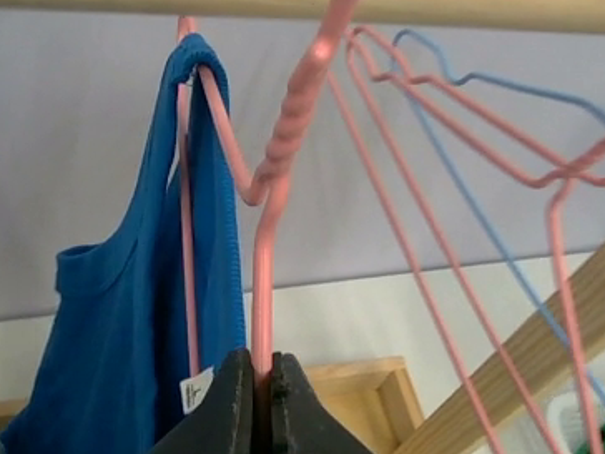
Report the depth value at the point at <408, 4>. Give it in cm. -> That's 17.6 cm.
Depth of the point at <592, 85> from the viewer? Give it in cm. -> Estimated at 66.6 cm.
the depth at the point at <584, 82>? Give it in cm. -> 65.9 cm, roughly.
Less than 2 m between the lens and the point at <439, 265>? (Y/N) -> Y
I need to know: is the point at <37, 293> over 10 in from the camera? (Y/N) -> Y
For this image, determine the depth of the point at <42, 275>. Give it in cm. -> 64.0 cm or so.
